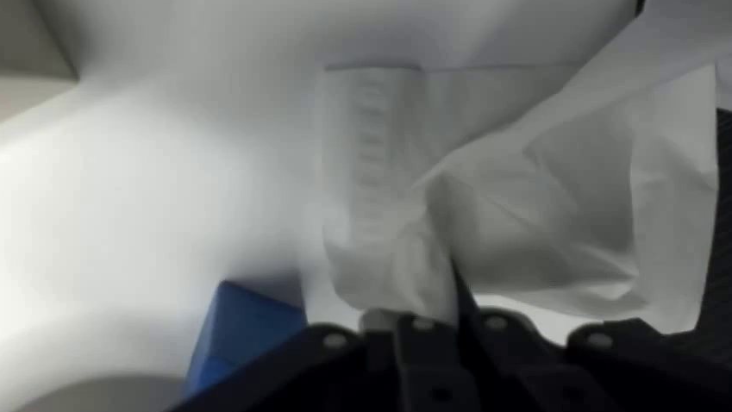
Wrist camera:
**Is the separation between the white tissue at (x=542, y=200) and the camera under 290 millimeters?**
yes

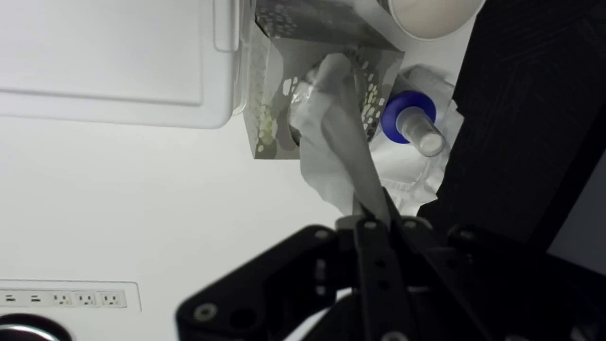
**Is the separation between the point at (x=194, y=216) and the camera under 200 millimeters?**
no

